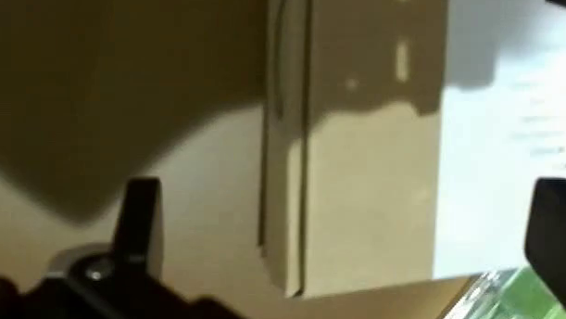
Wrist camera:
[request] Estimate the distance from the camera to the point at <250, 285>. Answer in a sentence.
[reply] The point at <250, 285> appears at a camera distance of 10.7in.
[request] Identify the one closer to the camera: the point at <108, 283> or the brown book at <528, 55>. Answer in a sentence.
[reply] Between the point at <108, 283> and the brown book at <528, 55>, the one that comes first in depth is the point at <108, 283>.
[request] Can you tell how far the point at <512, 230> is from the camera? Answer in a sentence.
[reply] The range from the camera to the point at <512, 230> is 9.8in.
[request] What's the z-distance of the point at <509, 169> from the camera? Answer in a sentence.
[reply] From the viewpoint of this photo, the point at <509, 169> is 9.6in away.
